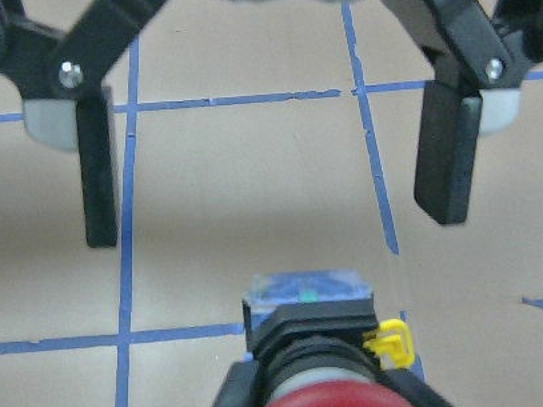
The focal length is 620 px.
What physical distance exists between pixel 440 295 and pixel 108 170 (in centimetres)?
43.9

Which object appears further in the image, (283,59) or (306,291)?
(283,59)

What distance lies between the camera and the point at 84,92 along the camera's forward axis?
14.0 cm

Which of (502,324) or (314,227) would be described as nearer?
(502,324)

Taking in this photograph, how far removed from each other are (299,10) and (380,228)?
284 mm

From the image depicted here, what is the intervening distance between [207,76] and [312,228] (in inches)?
8.24

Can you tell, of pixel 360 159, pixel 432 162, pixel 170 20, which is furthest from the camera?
pixel 170 20

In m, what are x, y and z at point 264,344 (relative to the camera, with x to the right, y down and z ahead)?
(-0.002, 0.039, 0.174)

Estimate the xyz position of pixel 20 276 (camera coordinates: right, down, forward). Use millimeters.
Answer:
(-224, 65, 560)

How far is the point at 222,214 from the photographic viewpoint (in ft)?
1.912

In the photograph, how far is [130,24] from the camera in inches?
5.26

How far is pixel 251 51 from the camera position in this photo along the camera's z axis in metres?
0.673

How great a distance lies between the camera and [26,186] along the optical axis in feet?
1.976

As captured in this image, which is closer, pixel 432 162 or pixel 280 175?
pixel 432 162

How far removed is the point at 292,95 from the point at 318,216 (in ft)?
0.470

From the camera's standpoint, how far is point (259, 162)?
23.94 inches

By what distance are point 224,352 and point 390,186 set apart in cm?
21.8

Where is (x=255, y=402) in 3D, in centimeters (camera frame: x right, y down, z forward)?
(-0.4, 4.7, 14.9)

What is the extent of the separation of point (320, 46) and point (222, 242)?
253 millimetres

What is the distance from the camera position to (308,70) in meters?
0.660

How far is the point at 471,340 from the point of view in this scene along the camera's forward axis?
0.523m

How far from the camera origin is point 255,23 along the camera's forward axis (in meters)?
0.692

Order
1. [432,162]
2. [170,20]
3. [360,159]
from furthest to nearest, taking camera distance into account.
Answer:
[170,20]
[360,159]
[432,162]
